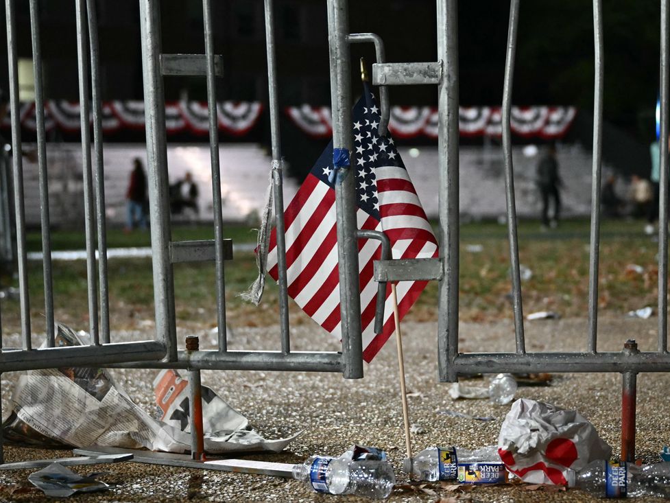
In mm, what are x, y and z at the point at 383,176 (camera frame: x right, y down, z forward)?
(174, -273, 6711)

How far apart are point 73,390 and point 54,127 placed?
56088 millimetres

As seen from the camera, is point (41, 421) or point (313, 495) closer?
point (313, 495)

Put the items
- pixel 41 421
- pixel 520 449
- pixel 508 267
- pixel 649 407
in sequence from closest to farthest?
pixel 520 449 < pixel 41 421 < pixel 649 407 < pixel 508 267

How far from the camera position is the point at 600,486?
239 inches

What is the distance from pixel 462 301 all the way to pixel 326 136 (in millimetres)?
54512

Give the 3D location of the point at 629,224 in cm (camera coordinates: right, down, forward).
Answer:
(814, -76, 5135)

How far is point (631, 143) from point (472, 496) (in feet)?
239

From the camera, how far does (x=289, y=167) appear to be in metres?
71.2

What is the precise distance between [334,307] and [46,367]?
1.10m

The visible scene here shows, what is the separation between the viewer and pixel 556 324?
1484 centimetres

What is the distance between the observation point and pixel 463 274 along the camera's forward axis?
901 inches

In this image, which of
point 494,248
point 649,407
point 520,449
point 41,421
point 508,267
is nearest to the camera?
point 520,449

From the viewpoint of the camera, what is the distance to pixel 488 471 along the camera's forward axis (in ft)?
20.6

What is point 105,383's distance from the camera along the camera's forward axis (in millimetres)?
7542

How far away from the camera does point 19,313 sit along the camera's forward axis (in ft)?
55.4

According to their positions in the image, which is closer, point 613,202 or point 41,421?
point 41,421

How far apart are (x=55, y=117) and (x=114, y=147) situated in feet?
18.2

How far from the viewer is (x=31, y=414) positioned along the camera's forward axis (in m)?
7.44

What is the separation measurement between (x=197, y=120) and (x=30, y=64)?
579 inches

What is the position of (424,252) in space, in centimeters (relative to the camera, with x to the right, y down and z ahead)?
(32, 0, 671)

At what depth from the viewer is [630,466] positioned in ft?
20.3

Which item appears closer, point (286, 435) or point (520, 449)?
point (520, 449)
